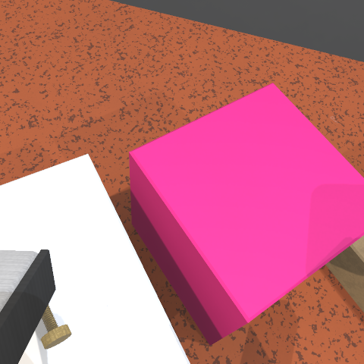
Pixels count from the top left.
What distance separates pixel (214, 164) from the camera?
(A) 11.9 cm
(B) 6.7 cm
-> (A)
Give an estimate of the distance between pixel (178, 170) and the block at (246, 207). Use centimetres.
-> 2.4 cm
Distance of the block at (246, 207) from the lens?
(A) 19.2 cm
(B) 11.3 cm
-> (B)
I want to know how far pixel (337, 287) is from the box at (82, 264).
(A) 23.8 cm
(B) 11.5 cm
-> (B)
